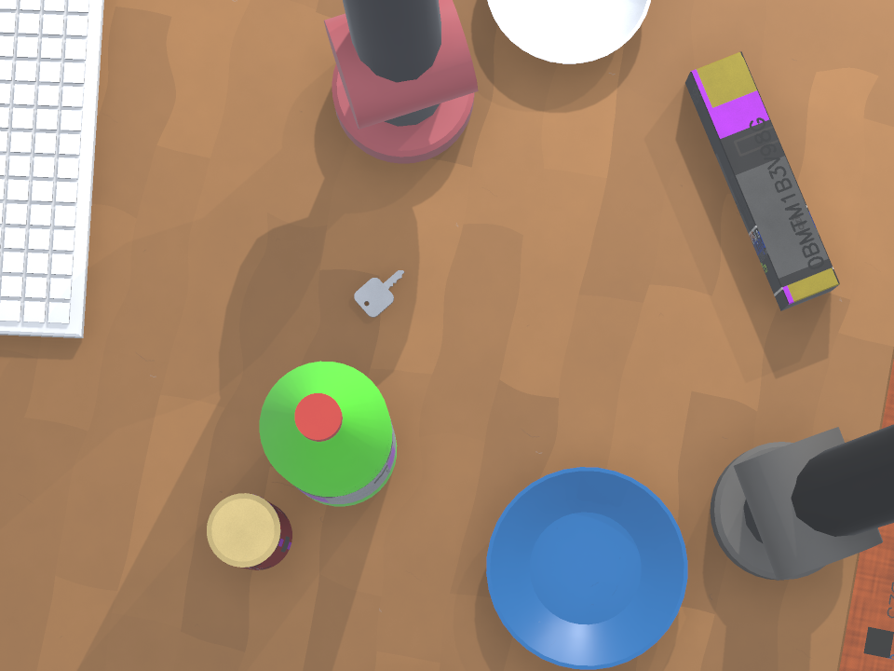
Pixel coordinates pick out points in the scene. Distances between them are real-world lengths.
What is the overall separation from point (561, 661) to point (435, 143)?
0.41 m

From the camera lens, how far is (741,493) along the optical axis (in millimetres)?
1701

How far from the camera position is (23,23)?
5.781 feet

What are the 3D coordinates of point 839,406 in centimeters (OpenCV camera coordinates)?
(30.6, 5.5, 174.4)

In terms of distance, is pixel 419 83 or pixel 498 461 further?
pixel 498 461

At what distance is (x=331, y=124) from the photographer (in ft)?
5.81

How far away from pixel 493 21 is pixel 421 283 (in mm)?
218

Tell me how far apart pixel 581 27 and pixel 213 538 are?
507mm

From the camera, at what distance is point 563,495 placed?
1723 millimetres

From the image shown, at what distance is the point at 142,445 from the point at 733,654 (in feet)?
1.59

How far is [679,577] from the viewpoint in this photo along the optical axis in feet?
5.60

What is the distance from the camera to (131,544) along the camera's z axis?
5.677 feet

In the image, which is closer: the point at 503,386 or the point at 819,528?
the point at 819,528

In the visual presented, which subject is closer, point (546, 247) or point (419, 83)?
point (419, 83)

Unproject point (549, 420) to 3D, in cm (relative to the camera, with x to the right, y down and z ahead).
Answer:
(8.0, 6.6, 174.2)

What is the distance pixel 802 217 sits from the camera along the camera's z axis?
5.646ft

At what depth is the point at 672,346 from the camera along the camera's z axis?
5.739ft
